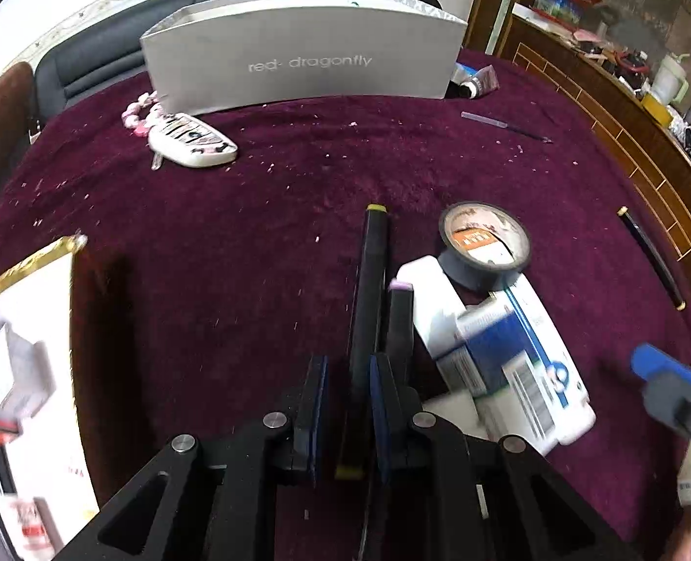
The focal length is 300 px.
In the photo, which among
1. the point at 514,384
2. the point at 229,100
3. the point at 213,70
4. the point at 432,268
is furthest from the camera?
the point at 229,100

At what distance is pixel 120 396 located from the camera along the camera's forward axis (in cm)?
12.1

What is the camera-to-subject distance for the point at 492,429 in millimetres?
105

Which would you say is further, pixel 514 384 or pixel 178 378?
pixel 178 378

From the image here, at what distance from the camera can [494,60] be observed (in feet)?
1.271

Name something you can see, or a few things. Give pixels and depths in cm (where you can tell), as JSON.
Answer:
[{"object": "maroon cloth", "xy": [246, 201], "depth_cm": 18.6}, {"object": "gold-rimmed white tray", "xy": [27, 260]}, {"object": "pink-capped black marker", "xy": [401, 324], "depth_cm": 14.1}]

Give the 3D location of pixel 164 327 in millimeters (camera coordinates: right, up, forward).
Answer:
(-101, -25, 143)

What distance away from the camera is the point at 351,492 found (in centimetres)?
11.4

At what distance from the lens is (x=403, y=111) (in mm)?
251

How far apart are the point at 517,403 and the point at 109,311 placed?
0.226 m

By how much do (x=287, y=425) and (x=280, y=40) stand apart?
0.868 ft

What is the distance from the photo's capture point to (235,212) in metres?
0.182

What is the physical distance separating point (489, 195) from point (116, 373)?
0.283 m

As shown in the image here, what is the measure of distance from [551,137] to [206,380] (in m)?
0.425

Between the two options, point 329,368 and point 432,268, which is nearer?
point 329,368

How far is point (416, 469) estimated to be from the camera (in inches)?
2.53

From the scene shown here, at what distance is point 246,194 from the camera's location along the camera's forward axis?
189mm

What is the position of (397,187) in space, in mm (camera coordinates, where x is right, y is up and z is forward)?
(37, 66, 202)
